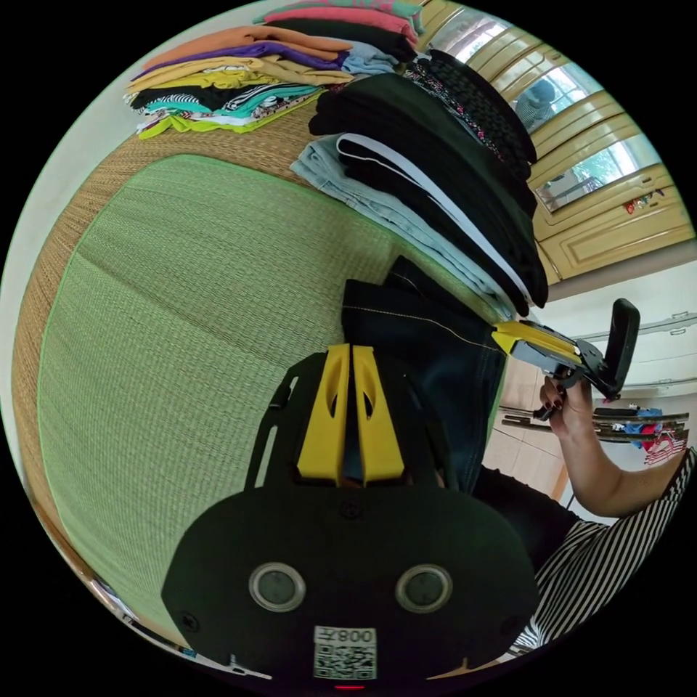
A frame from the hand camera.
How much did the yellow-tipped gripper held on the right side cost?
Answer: The price of the gripper cannot be determined from the photo.
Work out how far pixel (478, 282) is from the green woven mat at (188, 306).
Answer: 451 mm.
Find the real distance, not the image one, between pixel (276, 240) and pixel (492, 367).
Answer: 393 mm.
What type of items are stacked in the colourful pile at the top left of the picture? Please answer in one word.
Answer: Clothes
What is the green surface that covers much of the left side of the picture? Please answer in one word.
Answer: Mat
